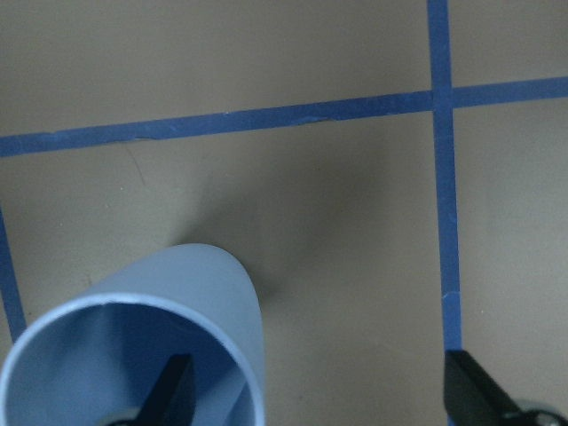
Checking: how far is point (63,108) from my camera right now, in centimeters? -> Depth: 20.3 cm.
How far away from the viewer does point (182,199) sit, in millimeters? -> That's 211 mm.
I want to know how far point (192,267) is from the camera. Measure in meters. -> Close to 0.160 m.
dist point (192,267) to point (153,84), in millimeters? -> roughly 98 mm
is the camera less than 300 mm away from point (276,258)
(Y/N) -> Y
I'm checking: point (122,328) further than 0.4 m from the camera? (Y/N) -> N
